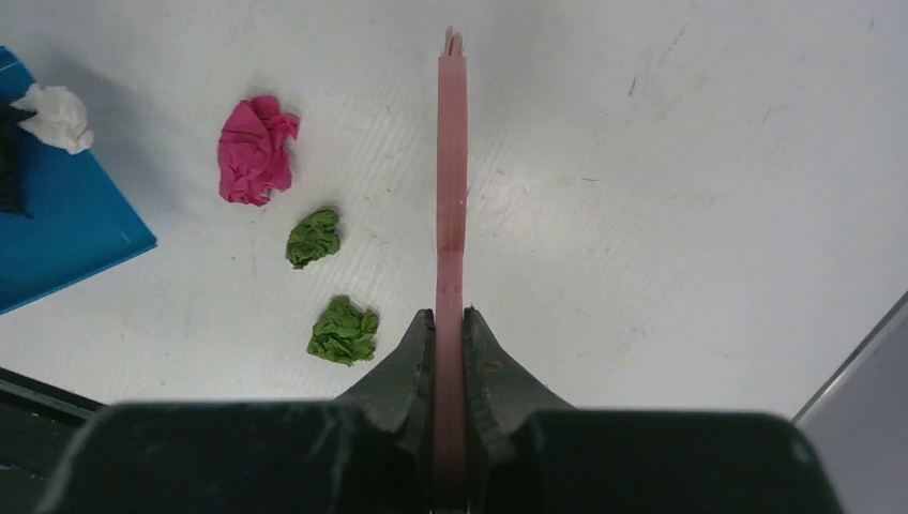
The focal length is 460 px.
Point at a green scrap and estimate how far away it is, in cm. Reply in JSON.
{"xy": [342, 343], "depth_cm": 35.8}
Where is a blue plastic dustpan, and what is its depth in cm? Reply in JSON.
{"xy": [84, 235], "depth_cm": 27.2}
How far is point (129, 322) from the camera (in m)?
0.362
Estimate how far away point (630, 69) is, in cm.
30.9
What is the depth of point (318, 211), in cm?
33.7
